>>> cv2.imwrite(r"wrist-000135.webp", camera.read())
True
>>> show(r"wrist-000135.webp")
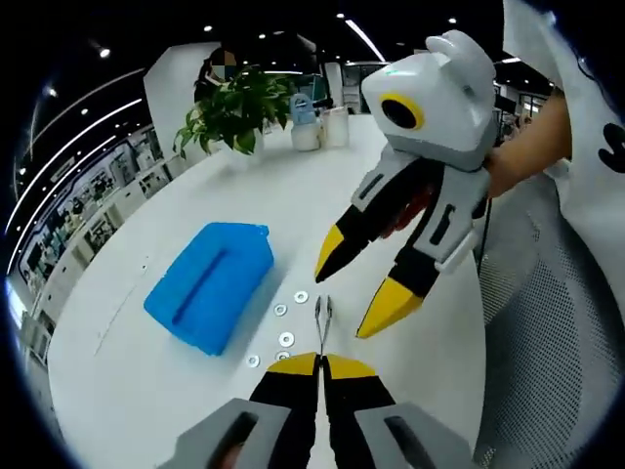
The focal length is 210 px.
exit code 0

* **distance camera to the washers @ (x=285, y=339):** 20 cm.
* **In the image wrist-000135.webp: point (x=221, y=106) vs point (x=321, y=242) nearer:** Point (x=321, y=242).
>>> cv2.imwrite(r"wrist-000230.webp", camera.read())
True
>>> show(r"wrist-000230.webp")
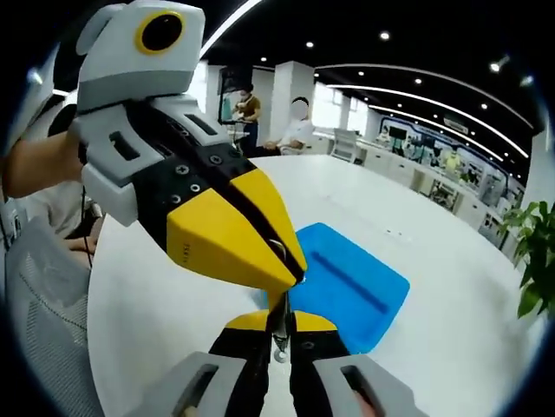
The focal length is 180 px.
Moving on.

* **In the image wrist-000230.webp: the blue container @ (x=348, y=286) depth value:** 24 cm.
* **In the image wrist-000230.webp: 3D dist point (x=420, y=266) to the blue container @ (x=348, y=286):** 19 cm.
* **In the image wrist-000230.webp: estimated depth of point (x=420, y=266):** 29 cm.
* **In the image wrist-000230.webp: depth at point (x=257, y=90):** 363 cm.
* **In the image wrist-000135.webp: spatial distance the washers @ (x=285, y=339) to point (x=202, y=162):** 107 cm.
